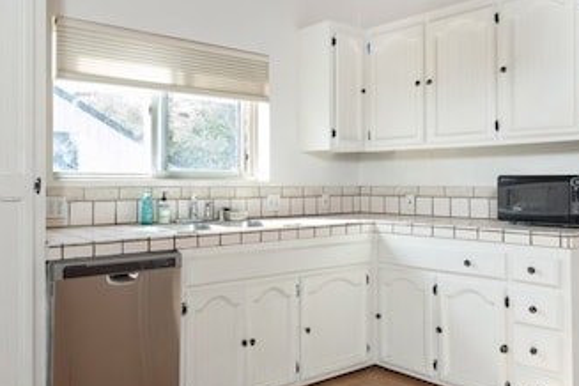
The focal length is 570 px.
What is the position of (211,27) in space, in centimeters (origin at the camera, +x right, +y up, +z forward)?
(-49, 104, 345)

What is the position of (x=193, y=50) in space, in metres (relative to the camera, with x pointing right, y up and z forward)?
(-0.58, 0.86, 3.33)

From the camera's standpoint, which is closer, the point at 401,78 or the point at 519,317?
the point at 519,317

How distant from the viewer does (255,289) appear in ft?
9.57

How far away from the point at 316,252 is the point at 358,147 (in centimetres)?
111

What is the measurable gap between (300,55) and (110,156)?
1.58 m

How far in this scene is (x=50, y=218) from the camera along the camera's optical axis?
8.87ft

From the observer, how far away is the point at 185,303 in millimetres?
2615

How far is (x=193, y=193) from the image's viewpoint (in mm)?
3368

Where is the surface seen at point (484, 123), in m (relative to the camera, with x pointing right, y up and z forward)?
(1.12, 0.42, 3.49)

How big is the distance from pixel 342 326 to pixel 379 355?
0.37 m

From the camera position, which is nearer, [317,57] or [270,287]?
[270,287]

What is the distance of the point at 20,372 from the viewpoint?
2.13 metres

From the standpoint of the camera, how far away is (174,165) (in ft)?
11.1

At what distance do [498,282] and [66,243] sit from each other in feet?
6.96

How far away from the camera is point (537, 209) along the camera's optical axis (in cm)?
320

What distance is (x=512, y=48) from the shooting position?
3.34 meters

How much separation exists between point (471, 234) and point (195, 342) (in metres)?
1.53

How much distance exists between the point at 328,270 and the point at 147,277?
3.89ft

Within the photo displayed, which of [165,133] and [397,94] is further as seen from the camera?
[397,94]

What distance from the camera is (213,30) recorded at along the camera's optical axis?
11.3 ft
